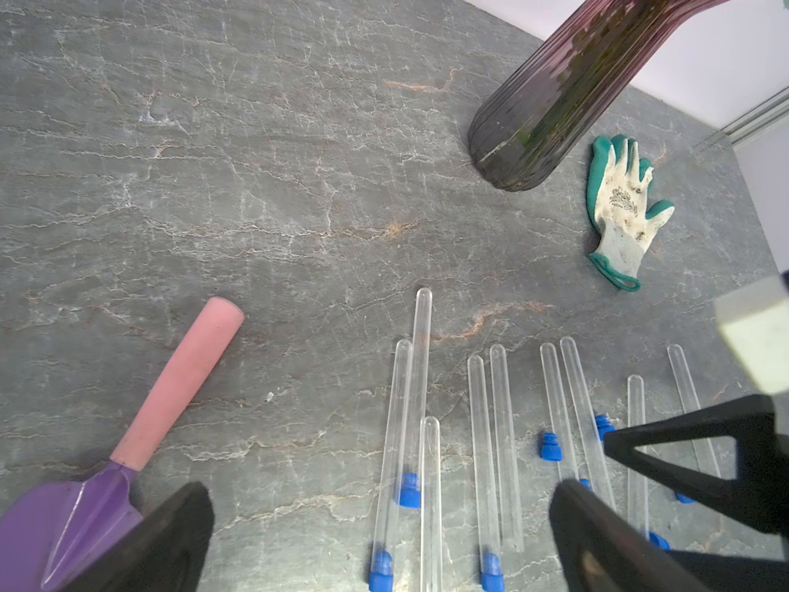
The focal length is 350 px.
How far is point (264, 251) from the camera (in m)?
0.270
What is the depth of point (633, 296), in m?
0.412
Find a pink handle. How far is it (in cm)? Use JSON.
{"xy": [173, 397], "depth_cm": 20.3}
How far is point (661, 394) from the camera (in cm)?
37.9
